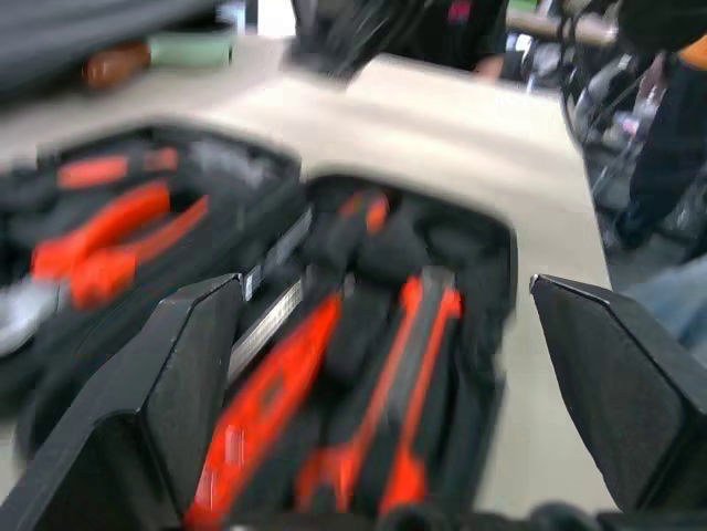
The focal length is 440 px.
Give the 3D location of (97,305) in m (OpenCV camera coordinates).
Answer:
(-0.104, 0.015, 0.175)

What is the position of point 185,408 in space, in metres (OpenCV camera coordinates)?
(-0.027, 0.022, 0.069)

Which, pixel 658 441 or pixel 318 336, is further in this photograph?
pixel 318 336

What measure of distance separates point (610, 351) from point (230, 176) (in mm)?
258

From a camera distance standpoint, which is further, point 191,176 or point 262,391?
point 191,176

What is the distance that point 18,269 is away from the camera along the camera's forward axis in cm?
19.5

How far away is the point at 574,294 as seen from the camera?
8.6 cm

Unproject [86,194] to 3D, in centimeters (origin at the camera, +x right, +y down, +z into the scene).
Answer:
(-14.8, -4.1, 23.8)

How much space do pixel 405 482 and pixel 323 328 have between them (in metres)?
0.072

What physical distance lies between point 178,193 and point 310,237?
0.087 meters

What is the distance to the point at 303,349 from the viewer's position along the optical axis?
0.177 meters

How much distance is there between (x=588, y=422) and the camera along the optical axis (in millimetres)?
80

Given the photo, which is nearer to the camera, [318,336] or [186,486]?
[186,486]

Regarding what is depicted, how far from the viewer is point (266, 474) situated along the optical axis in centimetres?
13.5

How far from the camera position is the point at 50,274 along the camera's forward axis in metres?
0.184

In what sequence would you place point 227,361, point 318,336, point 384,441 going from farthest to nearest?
point 318,336 > point 384,441 > point 227,361

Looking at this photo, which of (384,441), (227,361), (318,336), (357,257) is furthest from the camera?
(357,257)

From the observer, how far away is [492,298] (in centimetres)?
21.8

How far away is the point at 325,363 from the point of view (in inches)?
6.99

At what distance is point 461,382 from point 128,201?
0.192m

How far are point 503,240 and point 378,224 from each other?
77 millimetres

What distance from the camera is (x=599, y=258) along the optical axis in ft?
1.020

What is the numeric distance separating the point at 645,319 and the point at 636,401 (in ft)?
0.048
